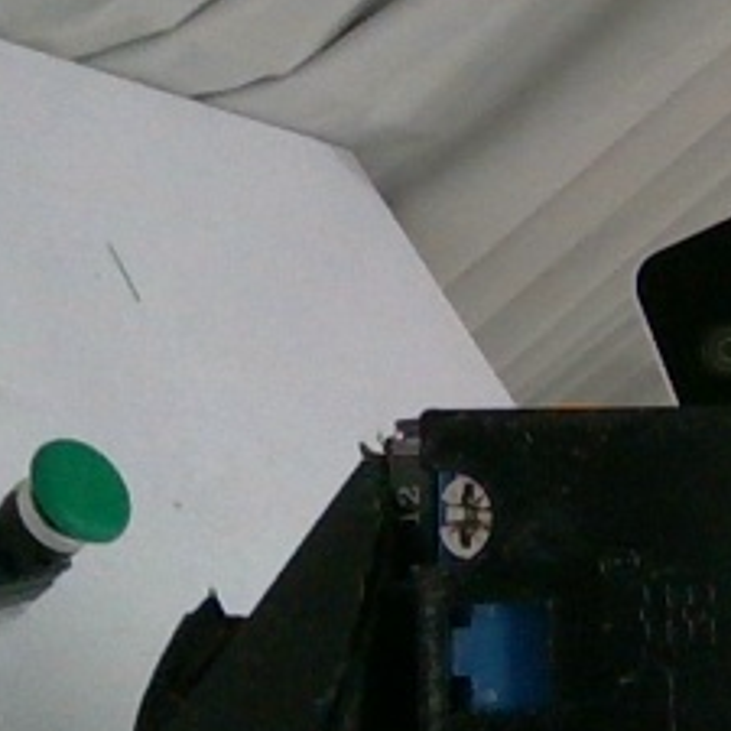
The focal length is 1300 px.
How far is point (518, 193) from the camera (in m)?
1.046
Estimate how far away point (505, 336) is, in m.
1.268
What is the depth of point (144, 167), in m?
0.757
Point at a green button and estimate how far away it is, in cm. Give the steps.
Location: (79, 492)
Edges: (79, 443), (79, 540)
Size in pixels = 540 - 443 = 97 px
Real size ≈ 3.2 cm
Depth = focal length * real size / size in pixels = 1300 * 3.2 / 97 = 42.9 cm
